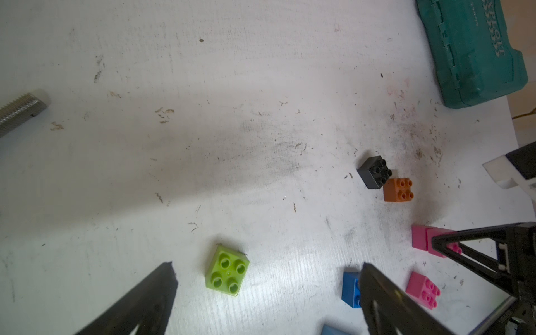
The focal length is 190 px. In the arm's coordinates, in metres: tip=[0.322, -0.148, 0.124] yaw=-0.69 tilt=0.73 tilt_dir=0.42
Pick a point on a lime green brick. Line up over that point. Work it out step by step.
Lime green brick: pixel (228, 270)
Going straight down, the gripper lands at: (228, 235)
Gap right in the picture ≈ -0.003 m
Gap up in the picture ≈ -0.027 m
Picture right, in the arm's axes = (cos(yaw), sin(yaw)) = (cos(-0.69), sin(-0.69)) = (0.771, -0.637)
Picture up, in the arm's axes = (-sin(yaw), cos(yaw)) = (0.637, 0.771)
Move = gap right × picture right + gap up × picture up = -0.003 × (0.771, -0.637) + (-0.027) × (0.637, 0.771) = (-0.020, -0.019) m
Target = tip + move = (0.322, -0.148) + (-0.020, -0.019) = (0.302, -0.167) m
Distance to move = √((-0.020)² + (-0.019)²) = 0.028 m
Lined up before moving (within 0.02 m)? 0.028 ≥ 0.02, so no
